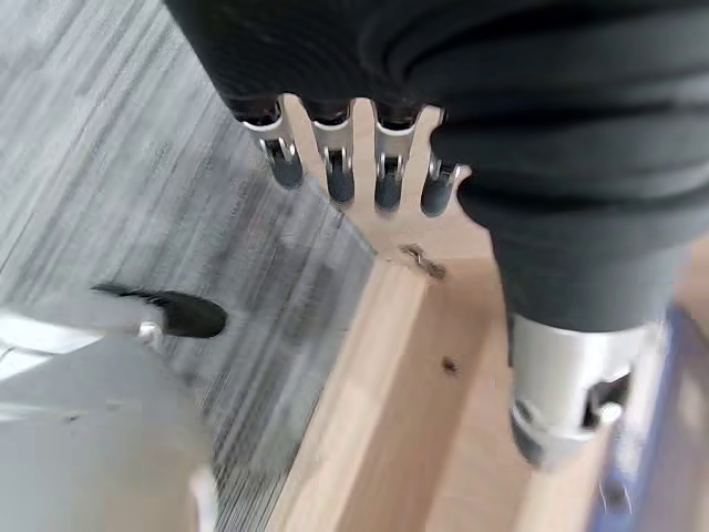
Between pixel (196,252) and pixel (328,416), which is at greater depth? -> pixel (328,416)
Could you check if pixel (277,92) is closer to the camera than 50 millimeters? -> no
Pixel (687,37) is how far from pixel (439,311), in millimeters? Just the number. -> 663
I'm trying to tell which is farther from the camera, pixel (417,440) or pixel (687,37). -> pixel (417,440)
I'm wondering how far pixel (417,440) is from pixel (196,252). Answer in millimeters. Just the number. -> 524
